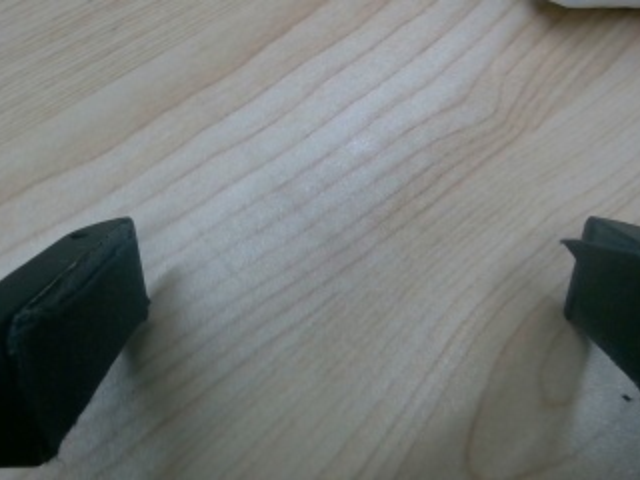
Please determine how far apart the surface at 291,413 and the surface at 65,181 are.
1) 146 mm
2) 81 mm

2)

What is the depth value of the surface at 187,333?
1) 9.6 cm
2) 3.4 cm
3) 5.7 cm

1)

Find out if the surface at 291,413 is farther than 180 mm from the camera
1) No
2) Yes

1)

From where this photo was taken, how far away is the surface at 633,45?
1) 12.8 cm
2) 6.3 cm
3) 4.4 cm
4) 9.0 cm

1)

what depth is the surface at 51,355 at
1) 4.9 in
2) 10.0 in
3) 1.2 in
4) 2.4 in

4)

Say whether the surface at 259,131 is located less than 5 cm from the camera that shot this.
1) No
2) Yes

1)

